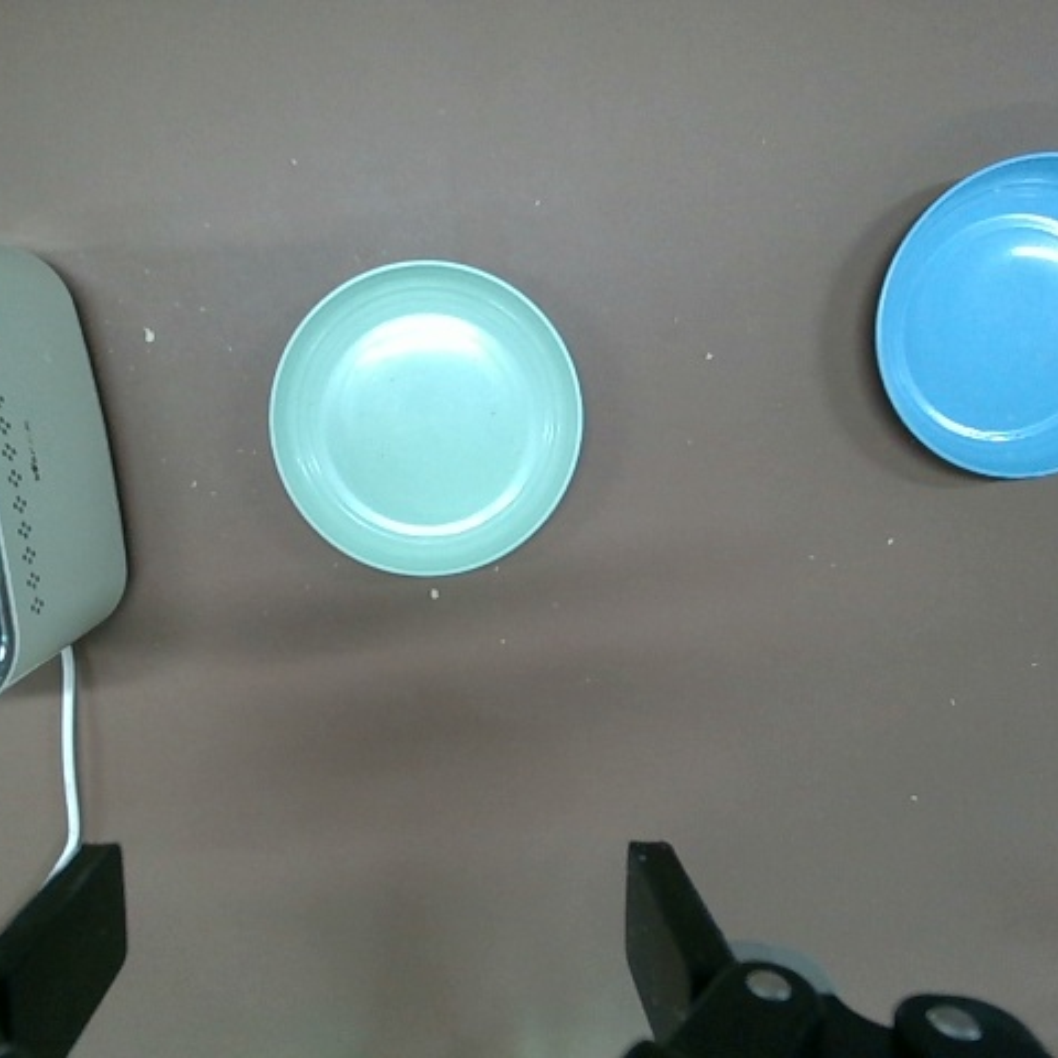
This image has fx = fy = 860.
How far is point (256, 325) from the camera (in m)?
0.555
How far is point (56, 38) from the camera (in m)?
0.524
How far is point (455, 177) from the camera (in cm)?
53.8
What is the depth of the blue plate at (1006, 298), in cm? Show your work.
Physical span ~ 19.2 cm
Edge pixels: (1003, 162), (1003, 474)
Span in pixels = 474 - 162 = 312 px
Distance from the camera = focal length * physical span / span in pixels = 860 * 19.2 / 312 = 52.9 cm
